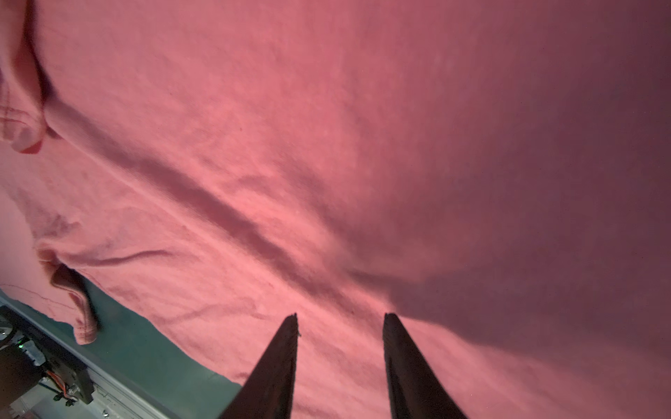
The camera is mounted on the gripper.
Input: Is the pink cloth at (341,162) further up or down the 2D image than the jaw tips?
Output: up
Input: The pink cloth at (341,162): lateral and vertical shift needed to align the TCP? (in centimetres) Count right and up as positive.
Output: [0.3, 5.8]
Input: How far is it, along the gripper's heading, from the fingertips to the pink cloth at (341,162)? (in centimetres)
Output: 2.4
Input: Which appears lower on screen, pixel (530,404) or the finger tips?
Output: pixel (530,404)
